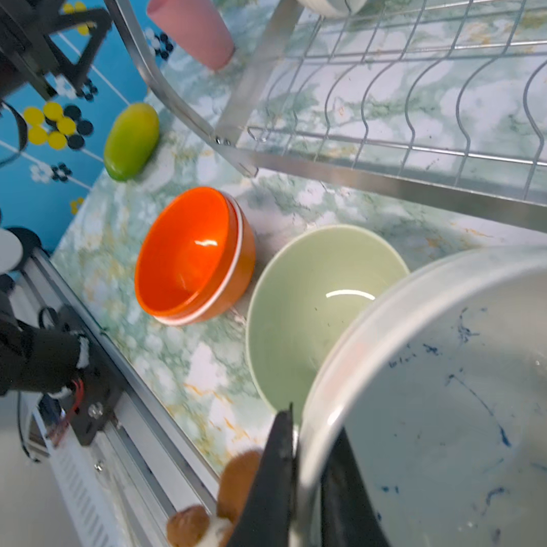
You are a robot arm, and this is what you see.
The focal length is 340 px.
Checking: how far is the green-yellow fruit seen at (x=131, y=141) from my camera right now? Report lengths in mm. Somewhere near 500 mm.
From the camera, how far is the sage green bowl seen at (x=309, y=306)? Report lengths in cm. Somewhere near 26.3 cm.
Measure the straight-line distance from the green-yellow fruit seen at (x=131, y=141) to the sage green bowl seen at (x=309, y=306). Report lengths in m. About 0.387 m.
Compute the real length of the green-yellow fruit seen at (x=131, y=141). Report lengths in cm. Probably 11.8 cm.
